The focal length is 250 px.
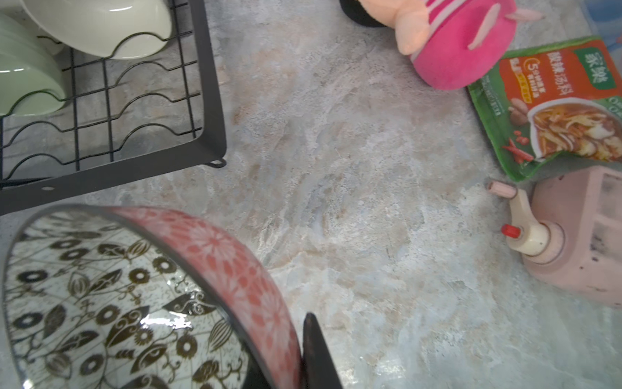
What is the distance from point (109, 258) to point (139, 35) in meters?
0.267

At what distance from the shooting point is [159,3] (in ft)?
0.748

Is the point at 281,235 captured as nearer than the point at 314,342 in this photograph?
No

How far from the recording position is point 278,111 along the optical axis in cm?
27.6

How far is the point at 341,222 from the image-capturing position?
10.12 inches

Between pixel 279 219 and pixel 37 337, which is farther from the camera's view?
pixel 279 219

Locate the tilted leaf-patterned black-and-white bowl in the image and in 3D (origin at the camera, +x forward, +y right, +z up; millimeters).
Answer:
[110,310], at (114, -97, -52)

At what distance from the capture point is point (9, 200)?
205 millimetres

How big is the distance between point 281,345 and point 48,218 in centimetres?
8.7

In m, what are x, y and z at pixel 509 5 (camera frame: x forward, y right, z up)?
(0.219, 0.169, 0.151)

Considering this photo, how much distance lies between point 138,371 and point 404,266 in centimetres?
22.0

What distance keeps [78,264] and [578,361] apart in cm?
37.5

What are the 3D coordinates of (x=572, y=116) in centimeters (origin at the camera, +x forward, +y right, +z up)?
(25.5, 25.3, 7.1)

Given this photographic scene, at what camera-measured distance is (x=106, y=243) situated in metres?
0.101

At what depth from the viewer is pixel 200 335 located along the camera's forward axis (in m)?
0.128

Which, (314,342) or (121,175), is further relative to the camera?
(121,175)

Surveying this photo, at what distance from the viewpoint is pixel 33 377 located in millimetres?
98

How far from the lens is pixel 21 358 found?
0.096 metres
